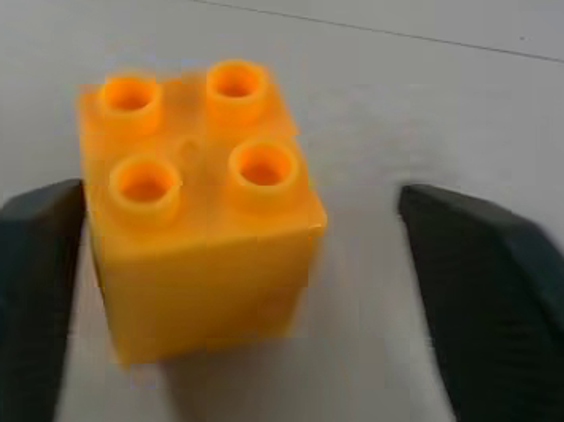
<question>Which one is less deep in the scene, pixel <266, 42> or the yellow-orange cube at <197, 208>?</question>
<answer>the yellow-orange cube at <197, 208></answer>
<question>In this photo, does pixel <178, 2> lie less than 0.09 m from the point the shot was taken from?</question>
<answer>no</answer>
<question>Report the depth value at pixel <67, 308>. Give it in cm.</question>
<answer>9.0 cm</answer>
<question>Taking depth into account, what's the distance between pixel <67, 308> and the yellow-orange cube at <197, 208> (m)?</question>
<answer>0.025 m</answer>
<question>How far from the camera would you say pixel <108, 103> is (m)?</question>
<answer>0.094 m</answer>
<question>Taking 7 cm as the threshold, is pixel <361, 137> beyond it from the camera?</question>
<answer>yes</answer>
